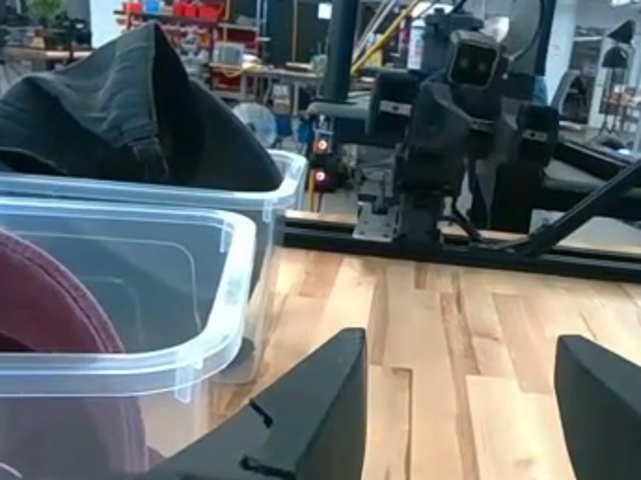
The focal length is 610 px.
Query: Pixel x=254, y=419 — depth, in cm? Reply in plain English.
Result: Measured from the camera, pixel x=254, y=419 is 7.2 centimeters away.
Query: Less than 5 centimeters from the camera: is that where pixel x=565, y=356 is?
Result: No.
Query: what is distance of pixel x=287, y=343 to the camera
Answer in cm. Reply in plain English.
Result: Pixel x=287, y=343 lies at roughly 48.0 centimeters from the camera.
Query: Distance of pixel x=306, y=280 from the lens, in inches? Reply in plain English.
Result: From the viewpoint of this photo, pixel x=306, y=280 is 23.8 inches away.
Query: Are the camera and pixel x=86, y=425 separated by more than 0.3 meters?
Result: No.
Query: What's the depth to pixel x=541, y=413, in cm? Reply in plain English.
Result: Pixel x=541, y=413 has a depth from the camera of 40.8 centimeters.
